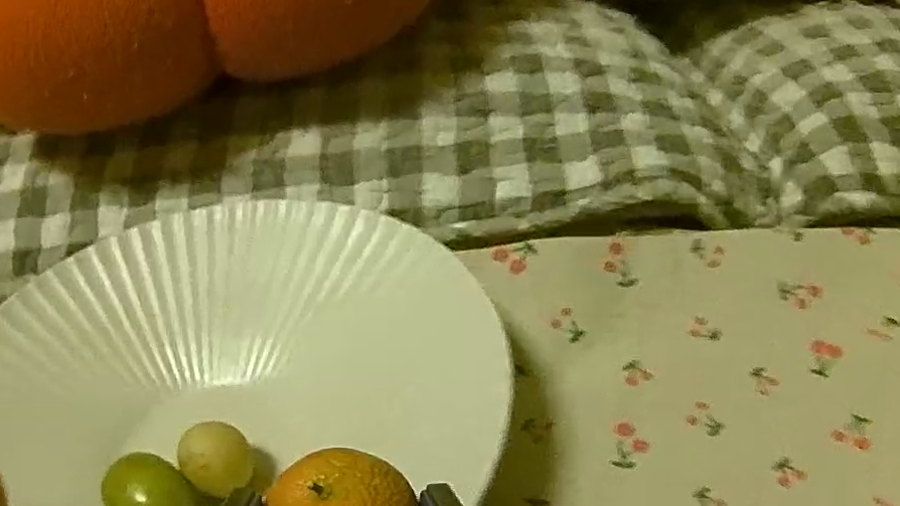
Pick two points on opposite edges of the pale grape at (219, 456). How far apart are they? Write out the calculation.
True size: about 2.3 cm
Opposite edges: (189, 481), (244, 436)
Size in the image = sqrt((244 - 189)^2 + (481 - 436)^2) = 71 px
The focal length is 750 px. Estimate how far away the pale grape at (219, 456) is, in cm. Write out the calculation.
Distance = focal length * true size / size in the image = 750 * 2.3 / 71 = 24.3 cm
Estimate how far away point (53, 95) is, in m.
0.315
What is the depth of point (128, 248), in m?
0.314
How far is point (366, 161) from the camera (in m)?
0.330
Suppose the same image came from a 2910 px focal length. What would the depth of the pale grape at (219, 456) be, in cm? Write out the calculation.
Distance = focal length * true size / size in the image = 2910 * 2.3 / 71 = 94.3 cm
